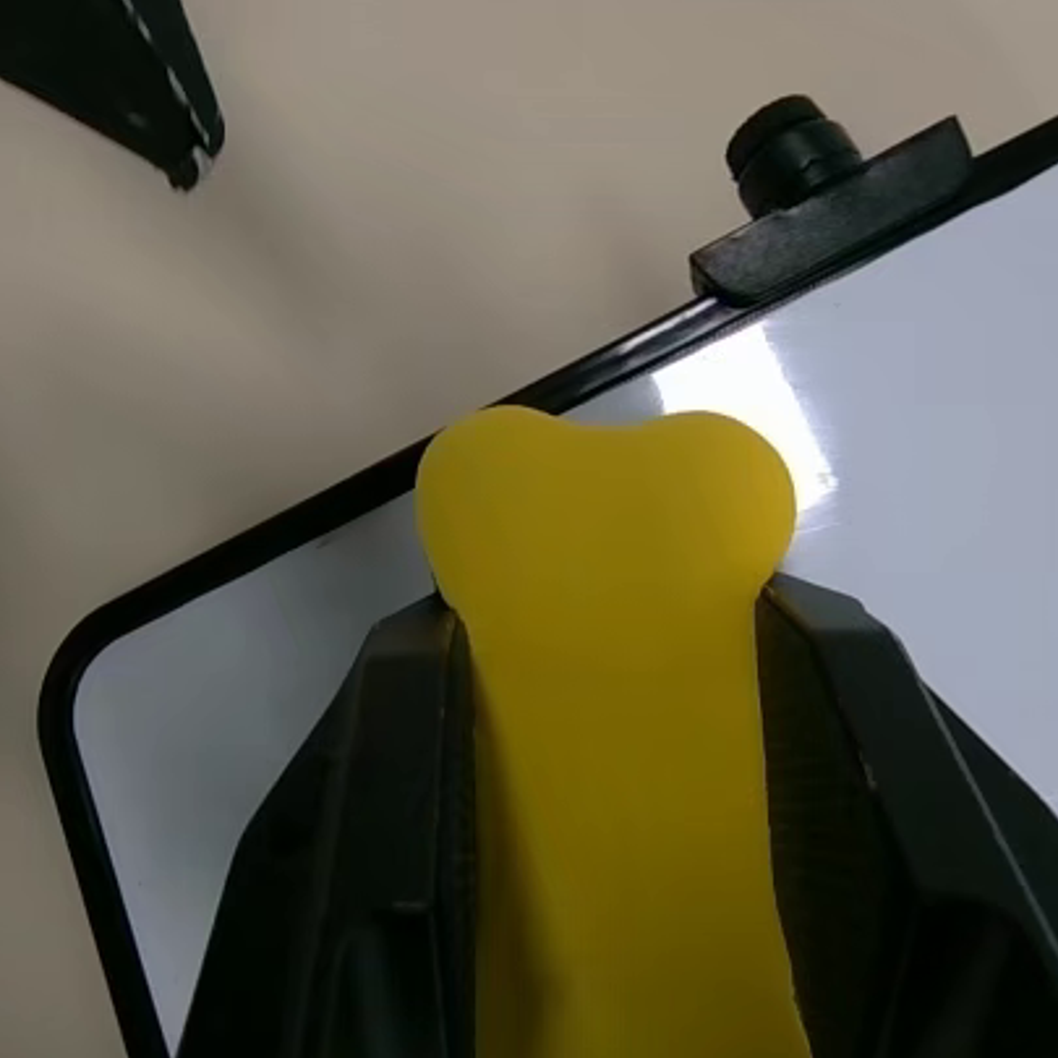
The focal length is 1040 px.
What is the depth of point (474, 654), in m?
0.092
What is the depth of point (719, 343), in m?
0.113
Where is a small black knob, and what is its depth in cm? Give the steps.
Location: (803, 150)
Opposite edges: (736, 181), (838, 123)
Span in pixels = sqrt((838 - 736)^2 + (181 - 123)^2) = 117 px
True span ≈ 1.2 cm
Distance = focal length * true span / span in pixels = 1040 * 1.2 / 117 = 10.7 cm
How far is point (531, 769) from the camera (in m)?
0.091
